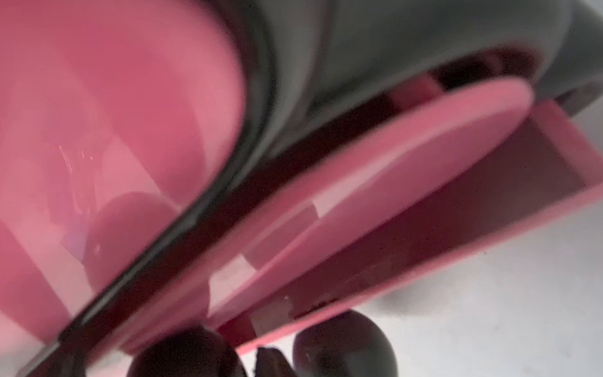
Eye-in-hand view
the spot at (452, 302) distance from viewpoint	6.5 in
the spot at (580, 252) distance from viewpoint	5.7 in
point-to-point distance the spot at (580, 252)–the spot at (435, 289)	1.6 in
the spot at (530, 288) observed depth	6.0 in
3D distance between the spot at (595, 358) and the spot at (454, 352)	1.4 in
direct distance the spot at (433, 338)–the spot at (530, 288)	1.3 in
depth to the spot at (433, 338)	6.6 in
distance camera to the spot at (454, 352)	6.5 in
